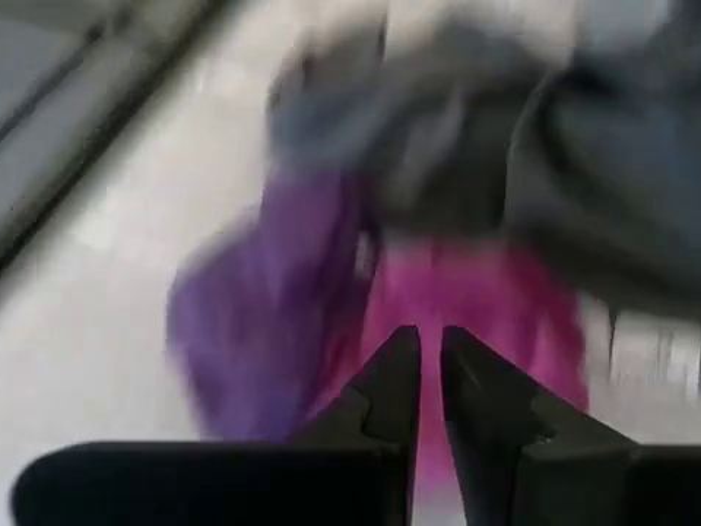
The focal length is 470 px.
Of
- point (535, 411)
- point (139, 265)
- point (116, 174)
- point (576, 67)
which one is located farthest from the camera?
point (116, 174)

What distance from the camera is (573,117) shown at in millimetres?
299

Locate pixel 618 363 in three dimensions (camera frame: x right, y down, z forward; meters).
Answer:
(0.165, 0.062, 0.278)

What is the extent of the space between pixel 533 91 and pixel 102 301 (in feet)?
1.117

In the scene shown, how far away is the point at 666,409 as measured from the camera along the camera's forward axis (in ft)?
0.859

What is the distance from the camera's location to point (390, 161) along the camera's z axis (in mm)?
315

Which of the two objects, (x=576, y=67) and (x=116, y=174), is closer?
(x=576, y=67)

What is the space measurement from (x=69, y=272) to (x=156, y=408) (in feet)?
0.422

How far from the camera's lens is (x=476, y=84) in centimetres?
32.1

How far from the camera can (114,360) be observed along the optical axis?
0.317 metres

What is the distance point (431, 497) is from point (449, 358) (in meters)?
0.200

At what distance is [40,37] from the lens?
6.331 ft

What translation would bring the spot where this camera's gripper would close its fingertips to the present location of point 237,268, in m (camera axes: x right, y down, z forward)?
(-0.082, -0.017, 0.161)

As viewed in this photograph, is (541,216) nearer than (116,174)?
Yes

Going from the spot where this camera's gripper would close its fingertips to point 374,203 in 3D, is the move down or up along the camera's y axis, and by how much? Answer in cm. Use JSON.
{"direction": "up", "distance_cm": 6.0}

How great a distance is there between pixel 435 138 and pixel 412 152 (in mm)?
18

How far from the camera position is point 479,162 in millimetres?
320

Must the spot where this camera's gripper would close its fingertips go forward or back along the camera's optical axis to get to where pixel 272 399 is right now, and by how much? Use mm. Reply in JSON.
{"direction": "forward", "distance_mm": 133}

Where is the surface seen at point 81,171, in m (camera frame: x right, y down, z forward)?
(-0.214, -0.073, 0.396)

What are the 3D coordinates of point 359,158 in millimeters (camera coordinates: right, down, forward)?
(7, -69, 314)

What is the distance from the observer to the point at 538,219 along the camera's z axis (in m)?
0.277

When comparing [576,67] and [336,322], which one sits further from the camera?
[576,67]

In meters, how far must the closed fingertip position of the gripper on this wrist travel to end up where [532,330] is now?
0.150

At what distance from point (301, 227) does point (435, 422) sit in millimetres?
123

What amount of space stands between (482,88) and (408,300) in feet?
0.590

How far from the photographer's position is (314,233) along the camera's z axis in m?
0.258

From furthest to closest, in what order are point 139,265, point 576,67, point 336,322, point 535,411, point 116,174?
point 116,174
point 139,265
point 576,67
point 336,322
point 535,411
